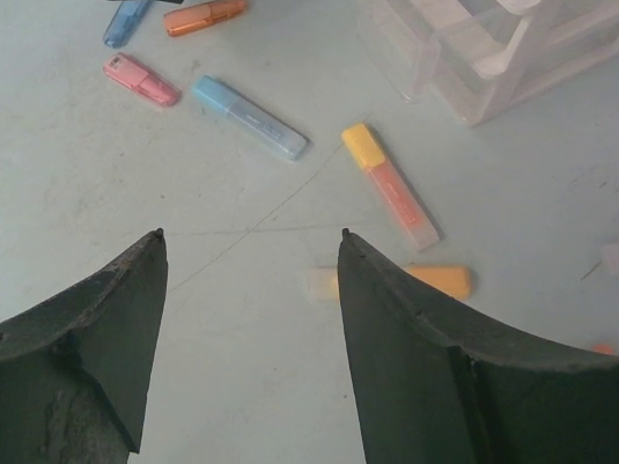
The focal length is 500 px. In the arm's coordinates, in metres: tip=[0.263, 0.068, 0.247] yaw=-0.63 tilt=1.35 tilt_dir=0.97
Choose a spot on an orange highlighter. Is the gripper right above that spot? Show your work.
Orange highlighter: pixel (373, 162)
Going straight down, the gripper lands at: (294, 353)
Error right in the picture: about 0.069 m
Error up in the picture: about 0.143 m
Picture right, in the arm's axes = (cos(yaw), sin(yaw)) = (cos(-0.63), sin(-0.63)) = (0.808, -0.589)
Picture up, in the arm's axes = (-sin(yaw), cos(yaw)) = (0.589, 0.808)
Move = error right * picture right + error up * picture up = 0.069 * (0.808, -0.589) + 0.143 * (0.589, 0.808) = (0.140, 0.075) m
Target = tip + move = (0.263, 0.068) + (0.140, 0.075) = (0.403, 0.143) m
Length of the move = sqrt(0.140^2 + 0.075^2) = 0.159 m
Lined up (within 0.02 m)? 0.159 >= 0.02, so no
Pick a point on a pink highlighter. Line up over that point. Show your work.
Pink highlighter: pixel (124, 70)
Going straight down, the gripper lands at: (294, 353)
Error right in the picture: about -0.153 m
Error up in the picture: about 0.263 m
Picture right, in the arm's axes = (cos(yaw), sin(yaw)) = (cos(-0.63), sin(-0.63)) = (0.808, -0.589)
Picture up, in the arm's axes = (-sin(yaw), cos(yaw)) = (0.589, 0.808)
Move = error right * picture right + error up * picture up = -0.153 * (0.808, -0.589) + 0.263 * (0.589, 0.808) = (0.031, 0.303) m
Target = tip + move = (0.263, 0.068) + (0.031, 0.303) = (0.294, 0.371) m
Length of the move = sqrt(0.031^2 + 0.303^2) = 0.305 m
Lined up to begin with (within 0.02 m)? 0.305 >= 0.02, so no
